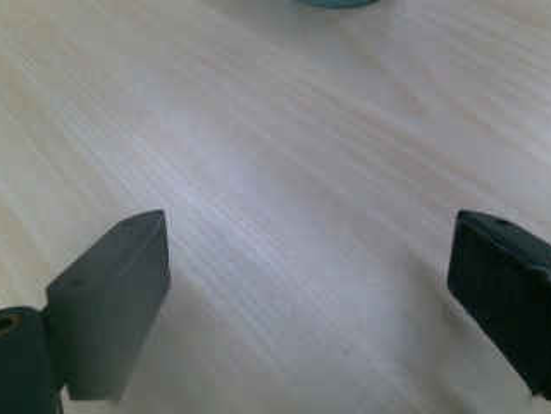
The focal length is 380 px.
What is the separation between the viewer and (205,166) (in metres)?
0.133

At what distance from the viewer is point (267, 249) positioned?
0.118 metres

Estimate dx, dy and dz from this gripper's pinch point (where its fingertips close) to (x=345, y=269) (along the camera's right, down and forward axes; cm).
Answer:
(1.2, 1.3, 0.2)

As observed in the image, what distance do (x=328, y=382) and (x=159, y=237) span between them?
0.192 feet

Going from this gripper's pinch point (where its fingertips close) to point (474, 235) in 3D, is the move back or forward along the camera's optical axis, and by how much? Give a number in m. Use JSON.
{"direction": "back", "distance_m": 0.029}

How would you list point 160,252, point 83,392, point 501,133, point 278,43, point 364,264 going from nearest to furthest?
point 83,392 < point 160,252 < point 364,264 < point 501,133 < point 278,43

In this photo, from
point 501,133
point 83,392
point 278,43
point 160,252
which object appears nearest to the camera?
point 83,392

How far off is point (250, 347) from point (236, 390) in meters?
0.011

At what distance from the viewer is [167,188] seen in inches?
5.08

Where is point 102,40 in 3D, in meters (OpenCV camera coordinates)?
(-0.078, -0.075, 0.167)

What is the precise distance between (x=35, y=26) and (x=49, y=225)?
10.9 cm

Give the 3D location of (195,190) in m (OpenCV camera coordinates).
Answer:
(-0.027, -0.006, 0.128)

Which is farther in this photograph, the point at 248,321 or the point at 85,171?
the point at 85,171

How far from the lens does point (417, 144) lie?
13.7 centimetres

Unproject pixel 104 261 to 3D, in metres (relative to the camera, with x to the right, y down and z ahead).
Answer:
(-0.032, 0.010, 0.071)

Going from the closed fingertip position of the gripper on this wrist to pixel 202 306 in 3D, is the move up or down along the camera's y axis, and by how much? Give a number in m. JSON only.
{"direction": "down", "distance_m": 0.023}

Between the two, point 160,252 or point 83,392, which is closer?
point 83,392

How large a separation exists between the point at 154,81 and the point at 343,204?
0.305 ft

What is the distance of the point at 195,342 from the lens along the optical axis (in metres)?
0.105

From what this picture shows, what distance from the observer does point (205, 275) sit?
114 mm

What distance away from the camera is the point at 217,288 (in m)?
0.112

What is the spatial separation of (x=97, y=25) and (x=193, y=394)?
164 millimetres

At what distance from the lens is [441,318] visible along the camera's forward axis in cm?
10.7

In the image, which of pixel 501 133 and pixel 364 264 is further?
pixel 501 133

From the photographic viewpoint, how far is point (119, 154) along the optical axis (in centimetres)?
13.6

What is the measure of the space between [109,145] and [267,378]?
3.88 inches

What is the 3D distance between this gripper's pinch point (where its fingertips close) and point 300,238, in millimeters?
8
